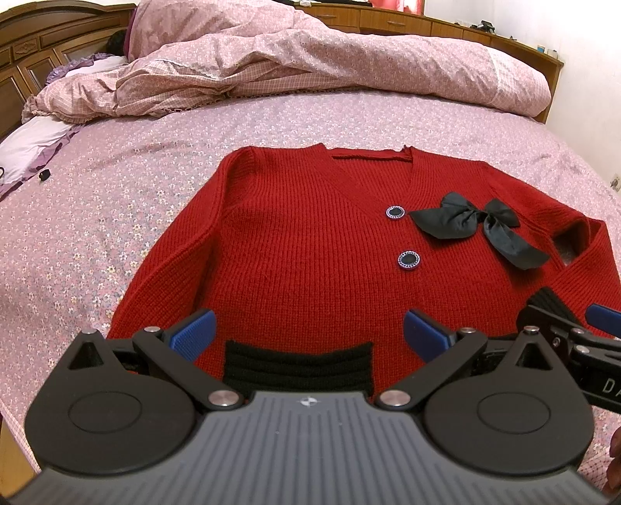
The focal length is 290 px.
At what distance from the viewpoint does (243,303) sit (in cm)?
23.3

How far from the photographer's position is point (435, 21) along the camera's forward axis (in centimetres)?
170.6

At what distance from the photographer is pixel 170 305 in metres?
0.192

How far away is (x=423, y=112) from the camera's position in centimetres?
60.3

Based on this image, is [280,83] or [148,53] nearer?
[280,83]

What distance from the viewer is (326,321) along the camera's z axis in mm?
233

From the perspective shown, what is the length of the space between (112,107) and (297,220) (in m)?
0.741

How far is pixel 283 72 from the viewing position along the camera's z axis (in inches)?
24.51

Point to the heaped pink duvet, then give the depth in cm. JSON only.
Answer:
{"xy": [310, 58], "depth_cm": 61.2}

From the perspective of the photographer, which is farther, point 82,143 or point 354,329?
point 82,143

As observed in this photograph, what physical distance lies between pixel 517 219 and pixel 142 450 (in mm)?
410

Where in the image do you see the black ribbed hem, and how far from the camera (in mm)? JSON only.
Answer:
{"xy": [299, 365], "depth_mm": 215}

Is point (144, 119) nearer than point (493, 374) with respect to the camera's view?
No

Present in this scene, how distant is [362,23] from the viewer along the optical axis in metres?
1.798

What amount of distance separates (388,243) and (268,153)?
0.213m

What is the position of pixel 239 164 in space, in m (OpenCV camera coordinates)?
(-0.091, -0.104, 0.358)

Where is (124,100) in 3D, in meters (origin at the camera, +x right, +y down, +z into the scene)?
(-0.496, -0.386, 0.589)

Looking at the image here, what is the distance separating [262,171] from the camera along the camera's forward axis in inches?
14.58

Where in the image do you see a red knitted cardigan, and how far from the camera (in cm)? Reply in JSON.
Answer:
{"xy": [302, 248], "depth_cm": 27.7}

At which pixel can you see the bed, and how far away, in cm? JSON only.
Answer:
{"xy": [97, 202], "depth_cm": 35.2}

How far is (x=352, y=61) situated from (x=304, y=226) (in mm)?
560
